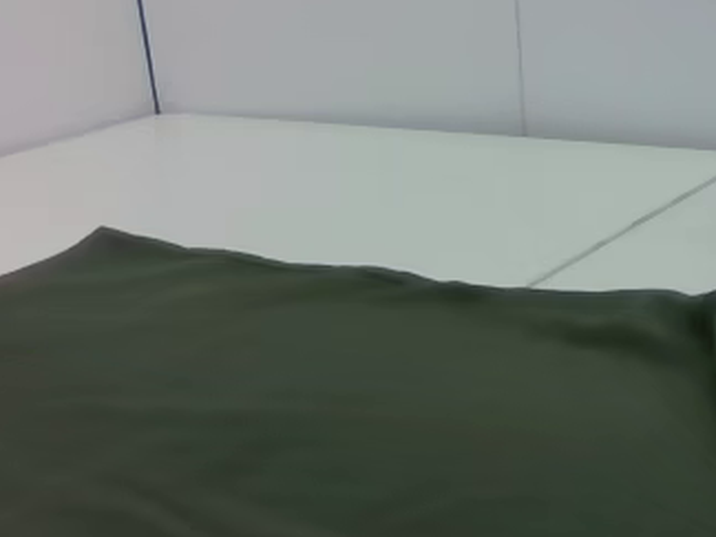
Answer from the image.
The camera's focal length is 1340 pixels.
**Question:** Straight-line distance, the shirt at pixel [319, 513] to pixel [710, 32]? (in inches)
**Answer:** 22.3

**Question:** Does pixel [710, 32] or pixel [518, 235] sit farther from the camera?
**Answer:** pixel [710, 32]

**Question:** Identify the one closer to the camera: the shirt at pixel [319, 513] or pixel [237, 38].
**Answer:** shirt at pixel [319, 513]

